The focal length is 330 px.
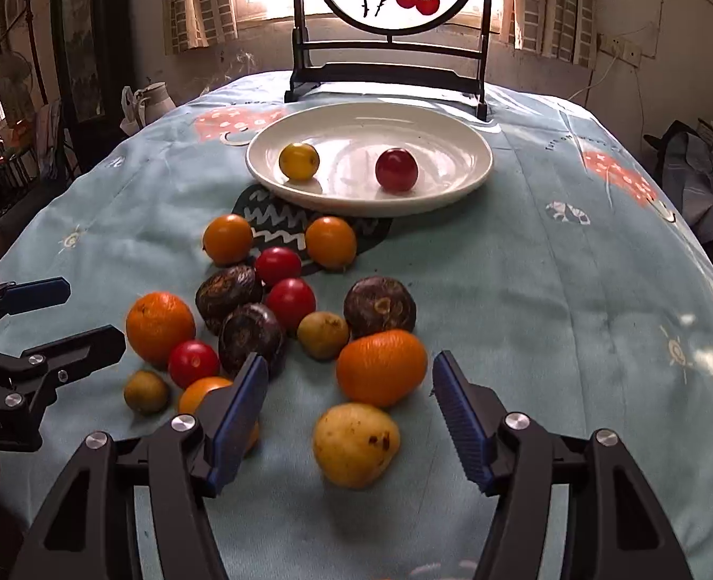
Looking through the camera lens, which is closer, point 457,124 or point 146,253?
point 146,253

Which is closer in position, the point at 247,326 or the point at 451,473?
the point at 451,473

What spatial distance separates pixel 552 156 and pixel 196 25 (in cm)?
125.6

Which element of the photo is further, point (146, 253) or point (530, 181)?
point (530, 181)

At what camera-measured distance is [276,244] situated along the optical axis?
25.3 cm

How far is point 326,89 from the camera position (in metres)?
0.557

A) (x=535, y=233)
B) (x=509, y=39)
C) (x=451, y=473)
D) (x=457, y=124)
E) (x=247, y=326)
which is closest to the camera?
(x=451, y=473)

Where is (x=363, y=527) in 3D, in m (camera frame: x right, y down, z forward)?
(0.003, 0.108, 0.120)

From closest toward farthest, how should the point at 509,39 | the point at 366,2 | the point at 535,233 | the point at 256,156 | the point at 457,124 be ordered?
the point at 535,233 < the point at 256,156 < the point at 457,124 < the point at 366,2 < the point at 509,39

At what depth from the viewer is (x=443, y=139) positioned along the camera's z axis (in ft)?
1.173

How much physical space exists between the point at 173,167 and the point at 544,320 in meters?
0.429

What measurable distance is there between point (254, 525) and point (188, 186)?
329 millimetres

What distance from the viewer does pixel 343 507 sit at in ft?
0.418

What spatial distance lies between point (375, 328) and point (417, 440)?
0.212 feet

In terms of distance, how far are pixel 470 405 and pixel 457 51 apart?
0.591m

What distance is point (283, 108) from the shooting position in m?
0.464

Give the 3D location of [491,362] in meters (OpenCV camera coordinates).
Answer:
(0.078, 0.042, 0.175)

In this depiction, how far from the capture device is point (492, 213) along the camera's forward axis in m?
0.267

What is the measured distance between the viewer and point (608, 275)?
0.211 m

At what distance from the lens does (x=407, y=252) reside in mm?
242

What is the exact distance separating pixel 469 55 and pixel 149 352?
24.29 inches

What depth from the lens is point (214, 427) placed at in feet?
0.254

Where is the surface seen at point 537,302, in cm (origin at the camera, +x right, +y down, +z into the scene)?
(12.4, 1.0, 20.0)
